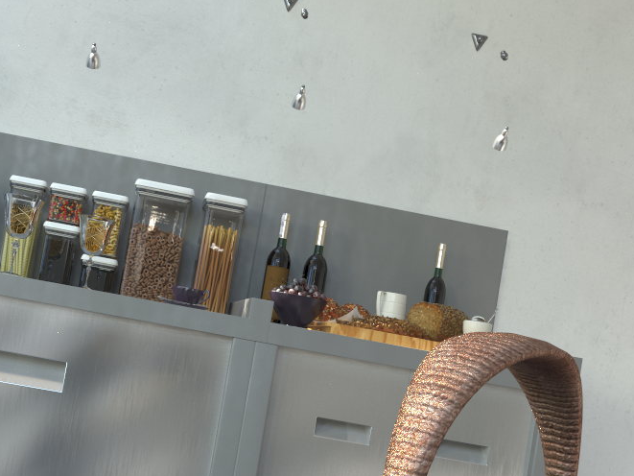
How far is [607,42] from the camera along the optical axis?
9.34 ft

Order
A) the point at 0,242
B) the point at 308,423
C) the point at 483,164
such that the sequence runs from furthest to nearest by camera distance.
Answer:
the point at 483,164 → the point at 0,242 → the point at 308,423

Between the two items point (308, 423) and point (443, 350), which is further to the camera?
point (308, 423)

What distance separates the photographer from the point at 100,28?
8.30 feet

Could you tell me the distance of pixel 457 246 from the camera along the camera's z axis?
267cm

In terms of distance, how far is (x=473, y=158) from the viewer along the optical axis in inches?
107

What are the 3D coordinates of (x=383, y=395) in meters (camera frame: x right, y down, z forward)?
(0.15, 0.38, 2.03)

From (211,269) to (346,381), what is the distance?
0.59 meters

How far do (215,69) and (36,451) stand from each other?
129 centimetres

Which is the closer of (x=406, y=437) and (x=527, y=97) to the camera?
(x=406, y=437)

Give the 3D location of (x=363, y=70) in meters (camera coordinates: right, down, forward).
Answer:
(0.15, -0.52, 2.68)

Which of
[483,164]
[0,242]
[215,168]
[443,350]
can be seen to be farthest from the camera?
[483,164]

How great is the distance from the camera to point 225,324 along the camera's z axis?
1.95 m

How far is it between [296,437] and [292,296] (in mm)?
337

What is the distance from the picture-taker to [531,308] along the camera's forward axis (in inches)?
107

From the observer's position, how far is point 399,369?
205cm

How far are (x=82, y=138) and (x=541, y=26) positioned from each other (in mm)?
1488

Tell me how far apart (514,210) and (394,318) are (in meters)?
0.76

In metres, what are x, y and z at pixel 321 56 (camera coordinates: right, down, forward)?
(0.02, -0.56, 2.66)

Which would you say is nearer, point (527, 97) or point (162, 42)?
point (162, 42)

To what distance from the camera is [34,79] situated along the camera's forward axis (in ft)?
8.12

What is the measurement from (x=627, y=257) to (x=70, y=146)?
1.77 meters

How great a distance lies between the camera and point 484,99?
2748 millimetres
